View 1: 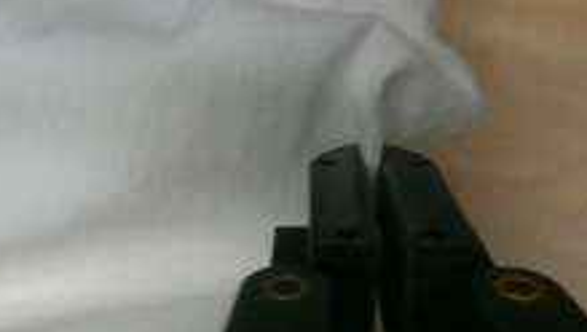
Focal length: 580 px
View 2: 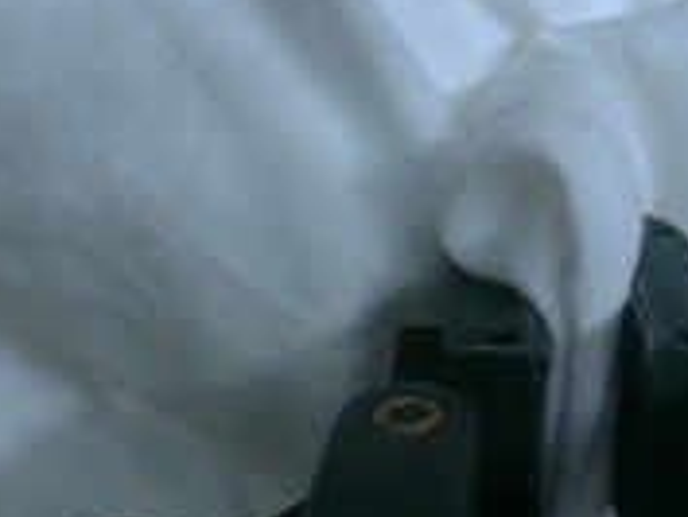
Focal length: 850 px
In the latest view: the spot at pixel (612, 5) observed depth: 14.4cm
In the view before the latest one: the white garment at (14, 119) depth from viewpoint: 14.5cm
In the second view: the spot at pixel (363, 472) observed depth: 6.6cm
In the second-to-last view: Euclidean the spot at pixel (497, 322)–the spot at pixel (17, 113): 12.5cm
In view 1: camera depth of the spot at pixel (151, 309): 11.3cm
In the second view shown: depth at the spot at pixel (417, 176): 11.9cm
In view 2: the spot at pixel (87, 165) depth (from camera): 10.8cm
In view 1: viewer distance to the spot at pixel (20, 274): 12.4cm
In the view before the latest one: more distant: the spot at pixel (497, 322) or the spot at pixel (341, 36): the spot at pixel (341, 36)
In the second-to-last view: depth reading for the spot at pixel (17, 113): 14.5cm
